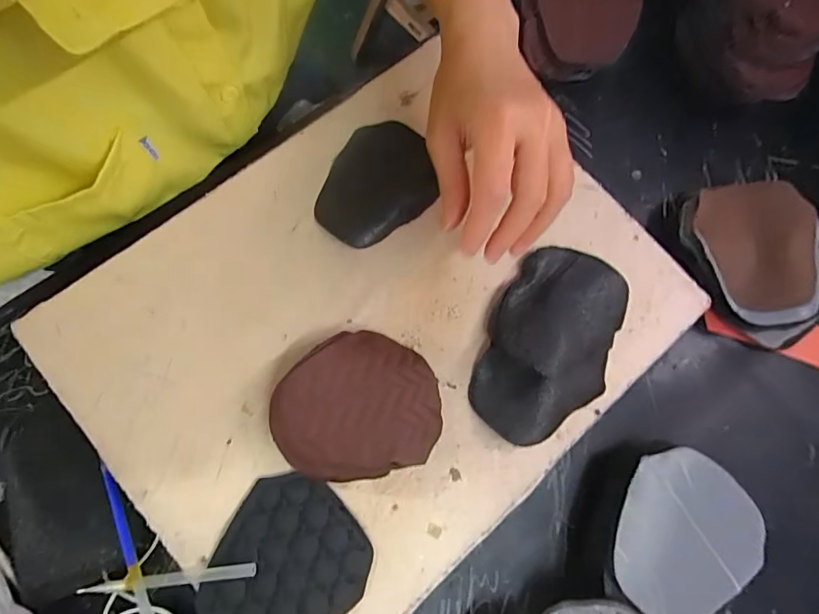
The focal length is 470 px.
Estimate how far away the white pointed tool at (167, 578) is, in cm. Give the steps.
Opposite edges: (77, 591), (256, 569)
Actual span across the view ≈ 10.9 cm
Span in the image = √((256 - 77)² + (591 - 569)²) = 180 px
Depth = focal length · actual span / span in the image = 470 · 10.9 / 180 = 28.5 cm
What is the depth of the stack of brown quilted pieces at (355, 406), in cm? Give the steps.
Opposite edges: (268, 407), (442, 407)
Actual span across the view ≈ 10.9 cm
Span in the image = 442 - 268 = 174 px
Depth = focal length · actual span / span in the image = 470 · 10.9 / 174 = 29.4 cm
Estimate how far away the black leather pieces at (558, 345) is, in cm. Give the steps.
Opposite edges: (576, 249), (516, 445)
Actual span across the view ≈ 13.7 cm
Span in the image = √((576 - 516)² + (445 - 249)²) = 205 px
Depth = focal length · actual span / span in the image = 470 · 13.7 / 205 = 31.4 cm
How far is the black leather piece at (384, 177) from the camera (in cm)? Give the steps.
Opposite edges: (417, 132), (341, 241)
Actual span across the view ≈ 9.8 cm
Span in the image = √((417 - 341)² + (241 - 132)²) = 133 px
Depth = focal length · actual span / span in the image = 470 · 9.8 / 133 = 34.6 cm
